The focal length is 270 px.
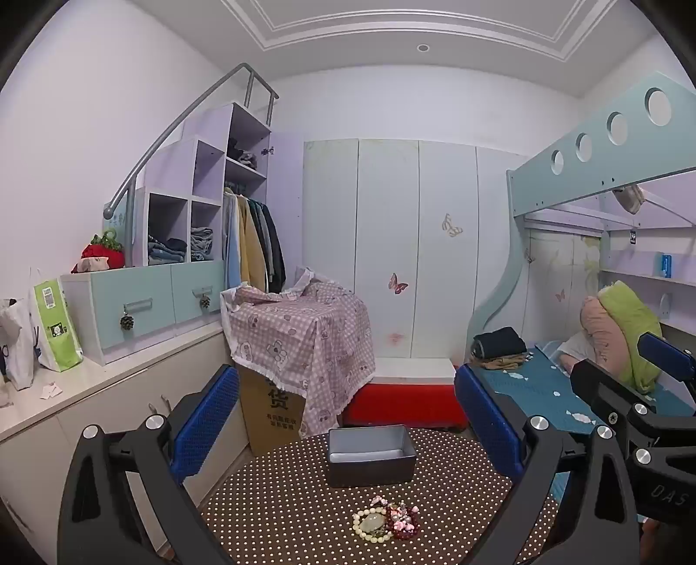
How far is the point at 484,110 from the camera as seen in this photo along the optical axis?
142.9 centimetres

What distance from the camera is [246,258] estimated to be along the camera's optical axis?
1.299 metres

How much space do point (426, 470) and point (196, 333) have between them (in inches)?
39.41

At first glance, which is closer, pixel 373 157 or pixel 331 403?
pixel 331 403

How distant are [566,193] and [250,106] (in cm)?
222.0

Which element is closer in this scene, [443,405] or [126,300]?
[126,300]

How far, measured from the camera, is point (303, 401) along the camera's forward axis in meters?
1.098

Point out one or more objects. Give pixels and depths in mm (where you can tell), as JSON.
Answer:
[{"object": "dark red bead strand", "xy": [405, 528]}, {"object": "pale cream bead bracelet", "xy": [370, 524]}, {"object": "polka-dot table", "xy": [270, 500], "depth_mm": 322}, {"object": "dark open box", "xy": [370, 456]}]

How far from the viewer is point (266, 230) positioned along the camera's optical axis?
4.931ft

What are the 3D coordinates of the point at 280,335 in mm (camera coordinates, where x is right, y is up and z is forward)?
(-273, -179, 1044)

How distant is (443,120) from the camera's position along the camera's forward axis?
1503 millimetres

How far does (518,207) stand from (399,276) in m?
0.905

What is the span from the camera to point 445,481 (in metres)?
0.358

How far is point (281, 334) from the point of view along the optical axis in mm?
1042

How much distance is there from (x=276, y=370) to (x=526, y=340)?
5.337 feet

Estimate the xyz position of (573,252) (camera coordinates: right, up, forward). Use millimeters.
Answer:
(1607, 273, 1414)

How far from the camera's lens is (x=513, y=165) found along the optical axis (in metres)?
1.436

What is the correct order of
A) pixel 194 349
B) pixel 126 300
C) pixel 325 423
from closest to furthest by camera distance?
1. pixel 126 300
2. pixel 194 349
3. pixel 325 423
